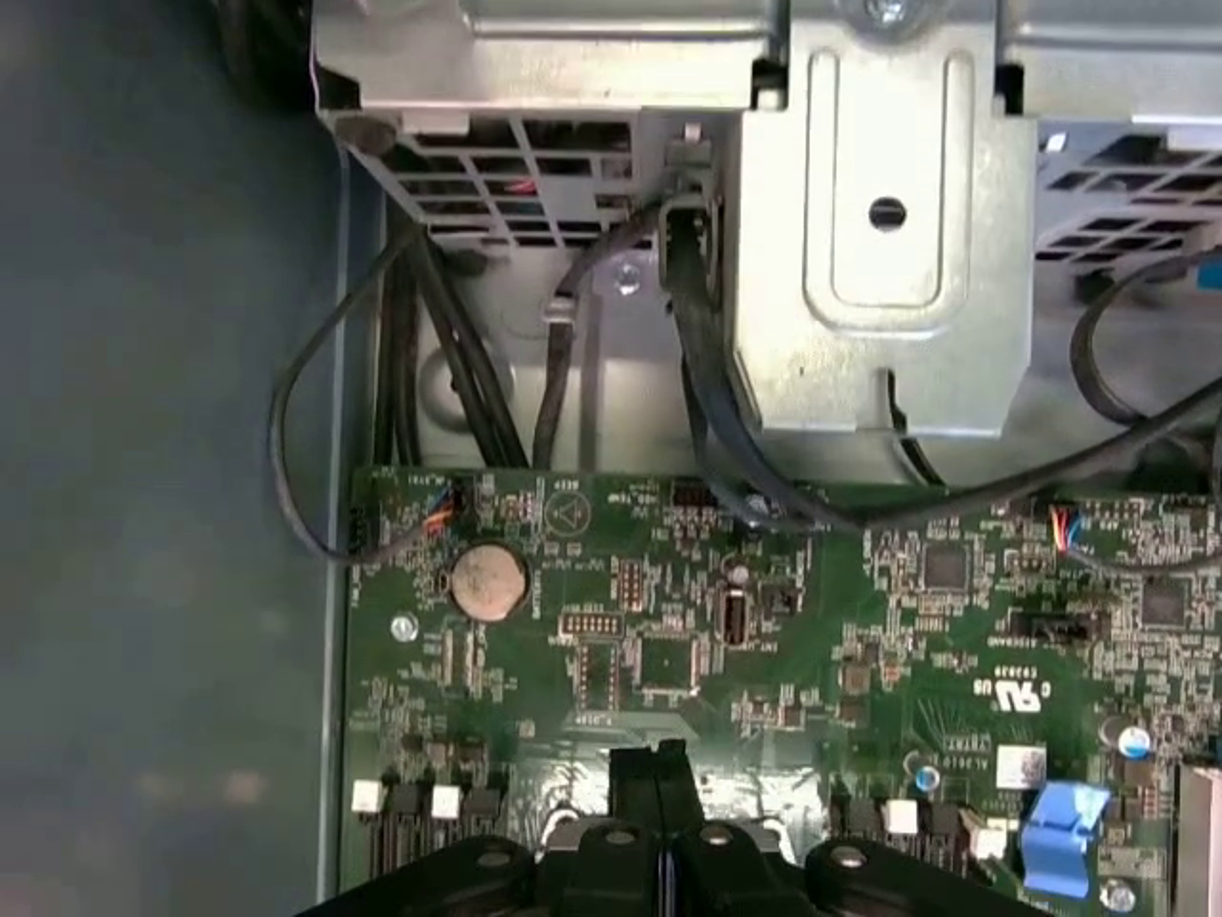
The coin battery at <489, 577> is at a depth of 8 in.
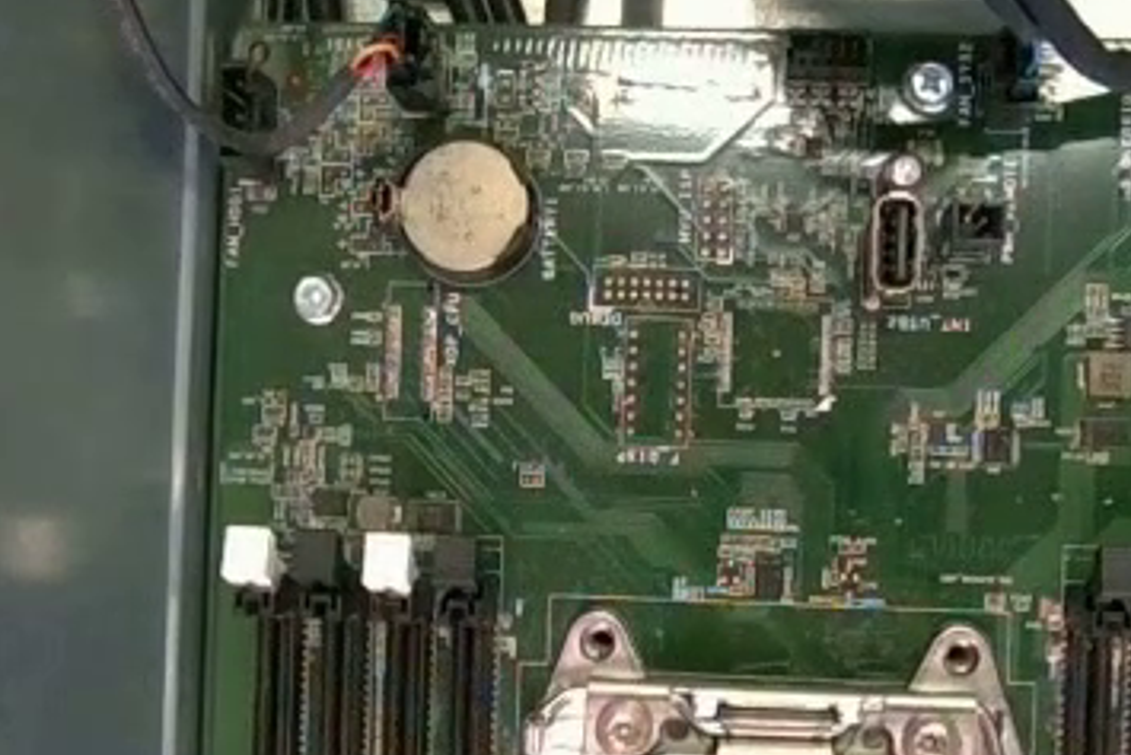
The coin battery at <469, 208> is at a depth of 8 in.
